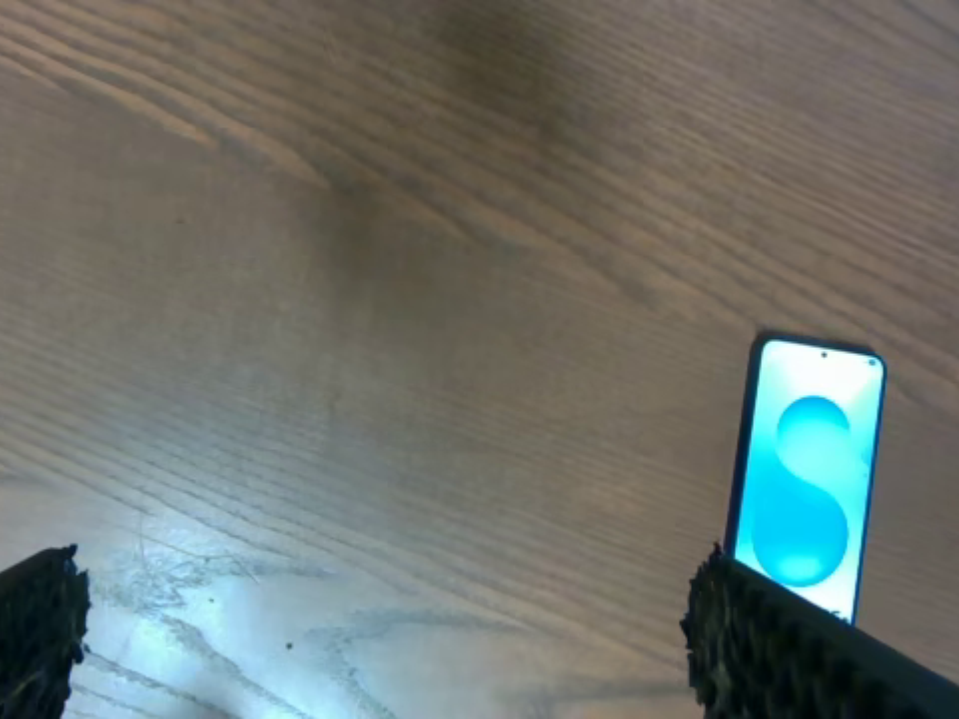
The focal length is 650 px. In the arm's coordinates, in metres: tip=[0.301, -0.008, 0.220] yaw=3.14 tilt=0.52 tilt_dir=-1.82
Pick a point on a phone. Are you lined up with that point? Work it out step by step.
Phone: pixel (816, 380)
Spot straight below the gripper: (324, 449)
Offset right in the image: about 0.260 m
Offset up in the image: about 0.036 m
Image right, in the arm's axes = (cos(yaw), sin(yaw)) = (cos(3.14), sin(3.14)) = (-1.000, 0.002)
Image up, in the arm's axes = (-sin(yaw), cos(yaw)) = (-0.002, -1.000)
Move = offset right * image right + offset up * image up = 0.260 * (-1.000, 0.002) + 0.036 * (-0.002, -1.000) = (-0.260, -0.035) m
New position = tip + move = (0.301, -0.008) + (-0.260, -0.035) = (0.041, -0.043) m
Distance to move = sqrt((-0.260)^2 + (-0.035)^2) = 0.262 m
Lined up (within 0.02 m)? 0.262 >= 0.02, so no
